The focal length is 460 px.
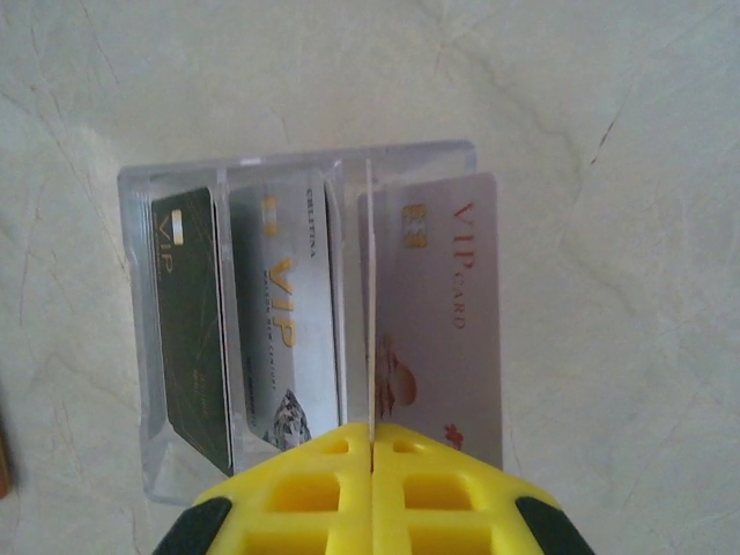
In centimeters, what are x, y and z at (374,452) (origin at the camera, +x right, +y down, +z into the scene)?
(0.2, 2.9, 7.7)

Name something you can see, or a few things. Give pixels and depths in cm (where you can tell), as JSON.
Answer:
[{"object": "credit cards", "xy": [279, 313], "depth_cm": 13.7}, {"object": "clear rack", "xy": [302, 156]}]

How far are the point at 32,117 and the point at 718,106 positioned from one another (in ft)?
0.848

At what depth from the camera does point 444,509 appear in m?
0.072

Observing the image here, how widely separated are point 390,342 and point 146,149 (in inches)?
4.87

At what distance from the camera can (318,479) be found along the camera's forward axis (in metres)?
0.070

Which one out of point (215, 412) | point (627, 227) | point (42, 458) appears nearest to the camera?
point (215, 412)

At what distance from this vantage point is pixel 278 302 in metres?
0.137

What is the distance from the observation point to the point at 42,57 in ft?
0.571

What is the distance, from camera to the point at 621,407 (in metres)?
0.176

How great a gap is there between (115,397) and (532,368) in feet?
0.555

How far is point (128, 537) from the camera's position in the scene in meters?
0.192

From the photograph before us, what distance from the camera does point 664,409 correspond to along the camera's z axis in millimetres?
175

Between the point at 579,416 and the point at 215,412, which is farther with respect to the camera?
the point at 579,416

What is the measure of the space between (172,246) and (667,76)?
7.31 inches

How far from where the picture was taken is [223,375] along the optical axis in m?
0.136

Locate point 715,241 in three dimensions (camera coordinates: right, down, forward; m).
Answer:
(0.131, -0.014, 0.168)

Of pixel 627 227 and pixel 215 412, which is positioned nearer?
pixel 215 412
